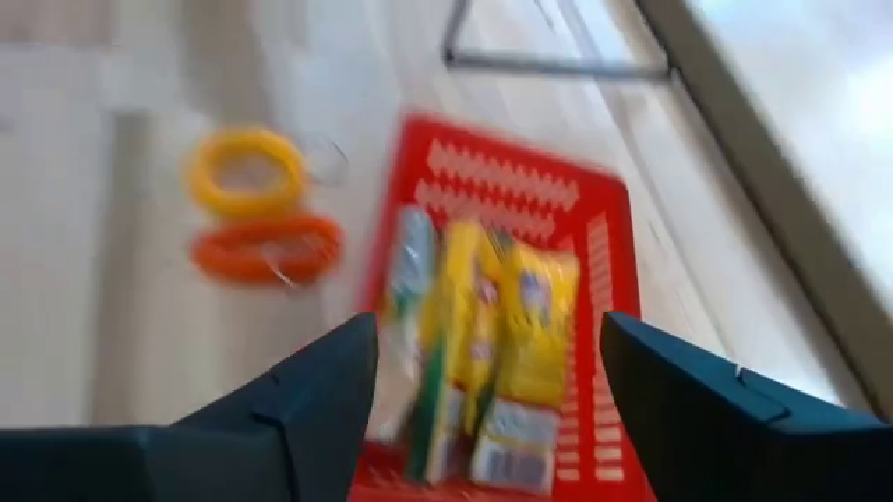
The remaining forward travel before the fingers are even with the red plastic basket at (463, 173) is 12.6 cm.
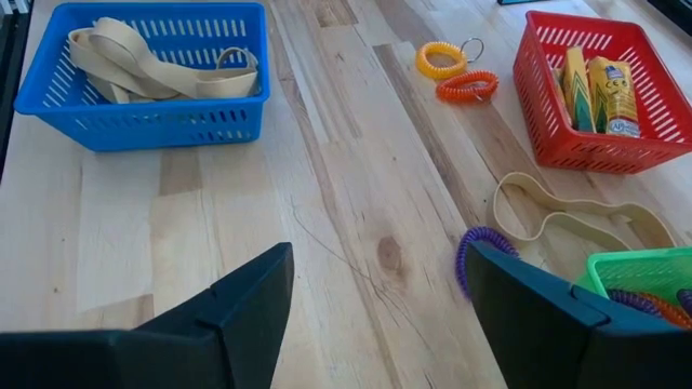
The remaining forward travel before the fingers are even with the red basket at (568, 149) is 17.3 cm.
